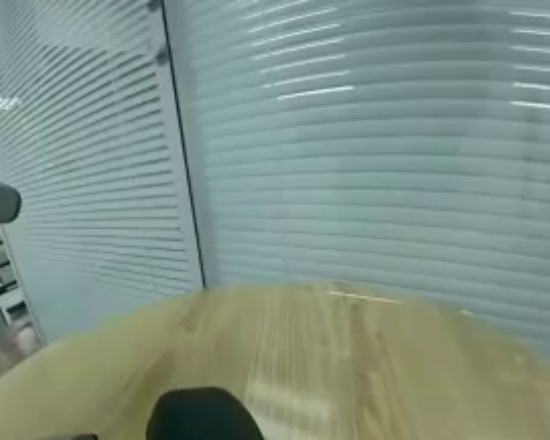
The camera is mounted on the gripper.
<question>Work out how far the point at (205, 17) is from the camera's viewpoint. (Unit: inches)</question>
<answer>18.2 inches</answer>
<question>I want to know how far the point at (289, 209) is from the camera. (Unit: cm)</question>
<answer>49.6 centimetres</answer>
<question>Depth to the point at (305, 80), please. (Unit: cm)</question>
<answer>43.7 centimetres</answer>
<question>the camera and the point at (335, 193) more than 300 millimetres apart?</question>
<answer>yes</answer>
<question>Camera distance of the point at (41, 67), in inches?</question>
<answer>25.8 inches</answer>
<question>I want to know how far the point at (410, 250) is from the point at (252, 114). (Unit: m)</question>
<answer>0.303 metres</answer>
